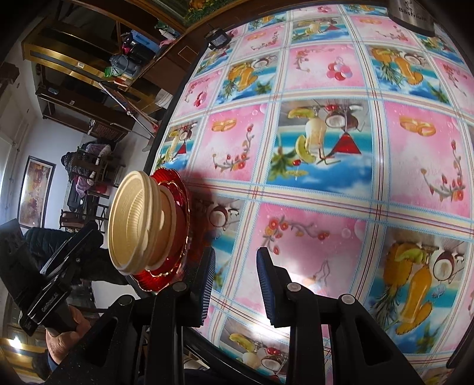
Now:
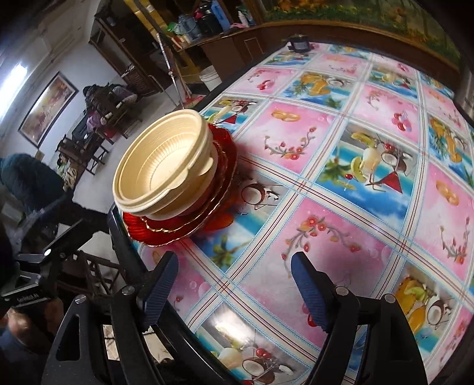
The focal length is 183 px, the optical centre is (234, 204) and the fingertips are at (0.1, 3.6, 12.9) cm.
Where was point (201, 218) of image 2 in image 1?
[183, 256]
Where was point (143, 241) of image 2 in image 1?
[151, 289]
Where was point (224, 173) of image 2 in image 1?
[186, 208]
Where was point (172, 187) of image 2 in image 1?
[143, 248]
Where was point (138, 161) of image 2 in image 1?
[121, 230]
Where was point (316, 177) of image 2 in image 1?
[265, 178]
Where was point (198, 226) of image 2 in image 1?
[181, 264]
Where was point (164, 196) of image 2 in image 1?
[142, 256]
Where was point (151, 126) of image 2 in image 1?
[118, 195]
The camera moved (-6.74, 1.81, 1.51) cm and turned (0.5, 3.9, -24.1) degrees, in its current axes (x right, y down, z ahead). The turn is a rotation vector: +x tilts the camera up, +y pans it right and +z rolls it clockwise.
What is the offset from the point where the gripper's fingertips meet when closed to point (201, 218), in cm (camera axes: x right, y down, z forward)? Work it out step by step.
Same point in image 1: (183, 256)
Lens distortion: too large to triangulate
Depth ≈ 19.1 cm
Right of the camera = (x - centre x) * depth / focal length = (201 - 234) * 19.1 / 183 = -3.4 cm
Down from the camera = (y - centre y) * depth / focal length = (218 - 204) * 19.1 / 183 = 1.5 cm
Offset = (right, down, depth) - fingertips = (-3.4, 1.5, 19.1) - (0.1, 3.6, 12.9) = (-3.5, -2.1, 6.2) cm
Between the fingers? no
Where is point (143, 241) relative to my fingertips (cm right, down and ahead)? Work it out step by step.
Same point in image 1: (151, 289)
Lens distortion: too large to triangulate
Depth ≈ 20.7 cm
Right of the camera ≈ -11.4 cm
Down from the camera ≈ 4.6 cm
Offset = (right, down, depth) - fingertips = (-11.4, 4.6, 20.7) - (0.1, 3.6, 12.9) = (-11.5, 1.0, 7.8) cm
Between the fingers? no
